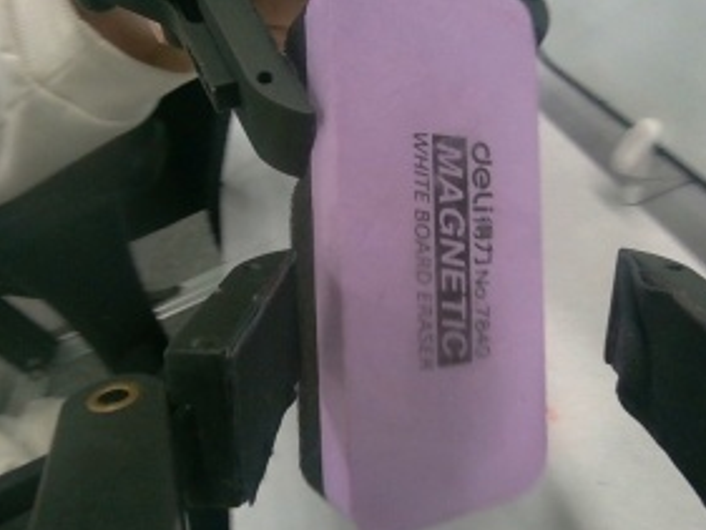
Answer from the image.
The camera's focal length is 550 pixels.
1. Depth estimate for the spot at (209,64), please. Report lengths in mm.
109 mm
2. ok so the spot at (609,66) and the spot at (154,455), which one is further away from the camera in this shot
the spot at (609,66)
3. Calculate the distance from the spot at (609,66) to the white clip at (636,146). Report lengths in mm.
49 mm
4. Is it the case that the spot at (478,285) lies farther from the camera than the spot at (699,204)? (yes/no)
no
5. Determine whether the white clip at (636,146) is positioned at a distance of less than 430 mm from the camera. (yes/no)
yes
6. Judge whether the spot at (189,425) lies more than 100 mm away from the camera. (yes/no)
no
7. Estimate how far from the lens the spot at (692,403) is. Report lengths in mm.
74 mm
